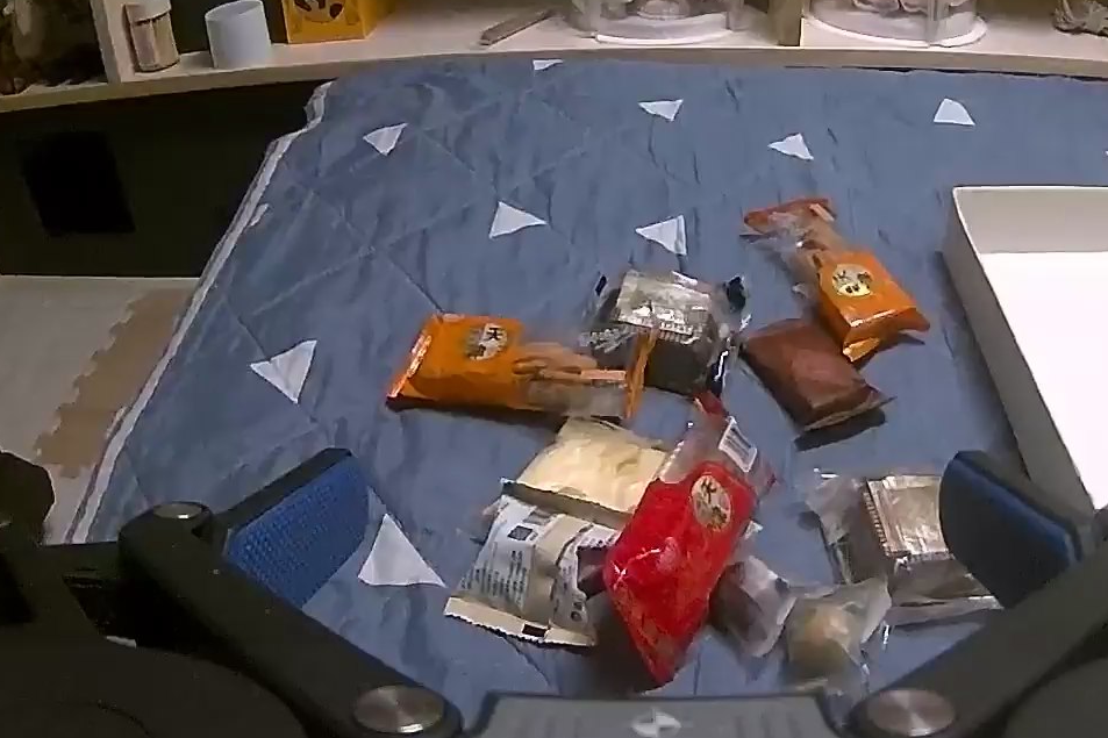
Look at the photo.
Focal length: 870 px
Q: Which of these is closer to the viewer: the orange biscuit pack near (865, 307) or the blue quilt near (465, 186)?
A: orange biscuit pack
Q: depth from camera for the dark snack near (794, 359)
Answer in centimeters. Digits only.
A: 46.8
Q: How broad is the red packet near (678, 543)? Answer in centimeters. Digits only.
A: 4.4
